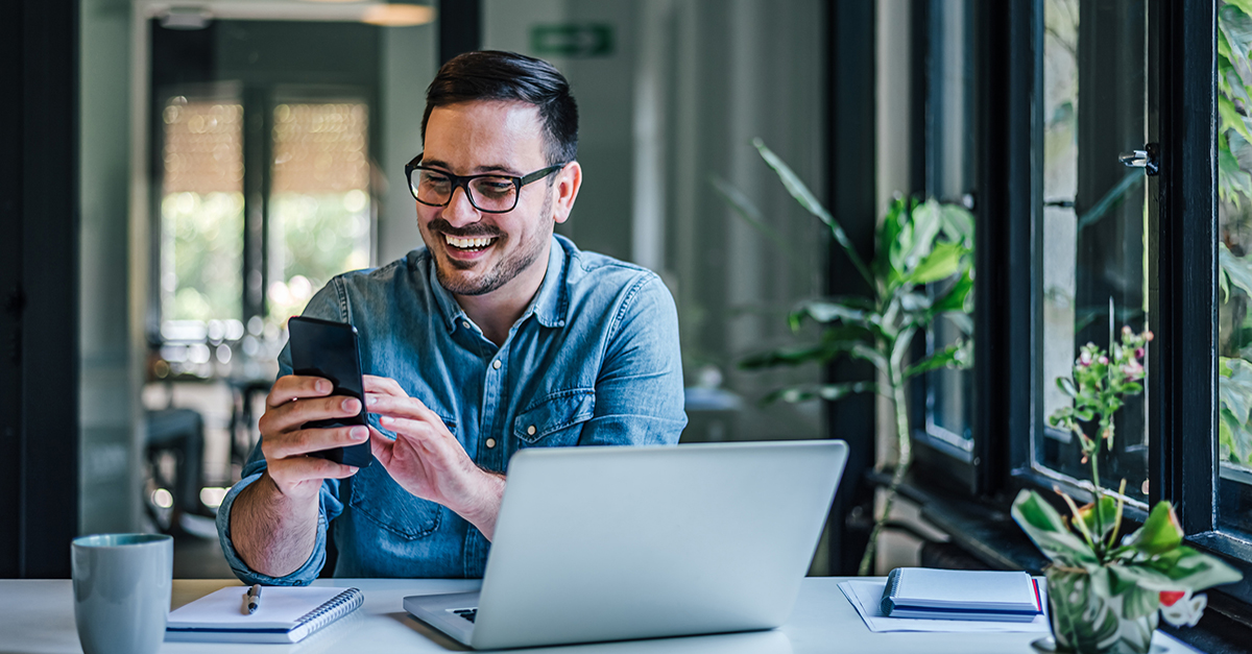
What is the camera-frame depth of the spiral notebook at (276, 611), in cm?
101.7
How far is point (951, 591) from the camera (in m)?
1.11
